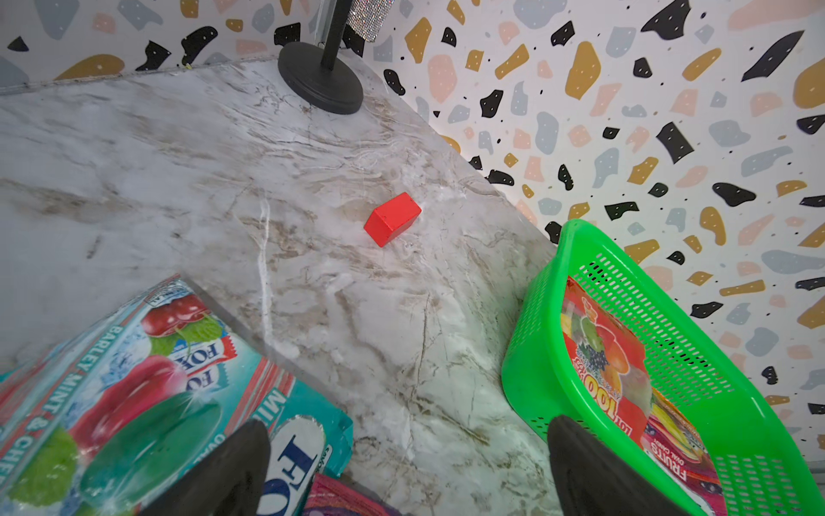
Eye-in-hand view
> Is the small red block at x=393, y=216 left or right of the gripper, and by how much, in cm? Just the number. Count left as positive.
1.4
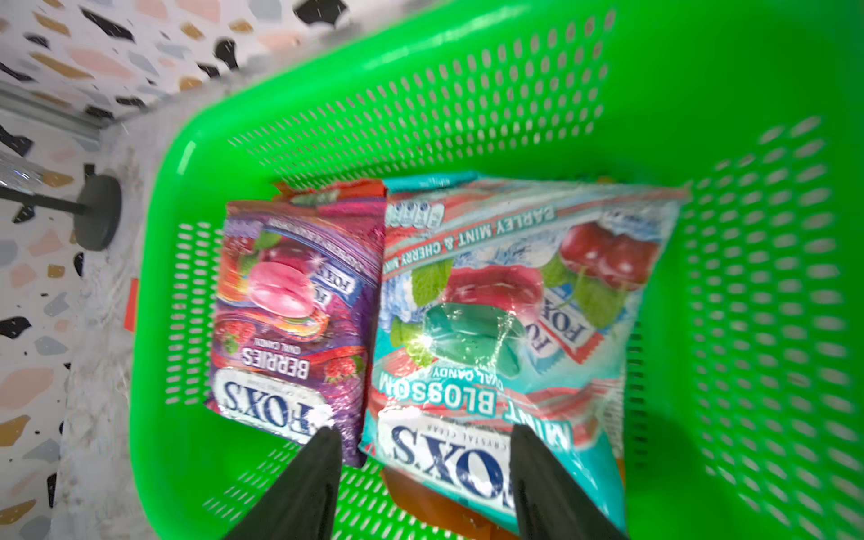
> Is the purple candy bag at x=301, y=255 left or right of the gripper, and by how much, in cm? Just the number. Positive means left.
8.0
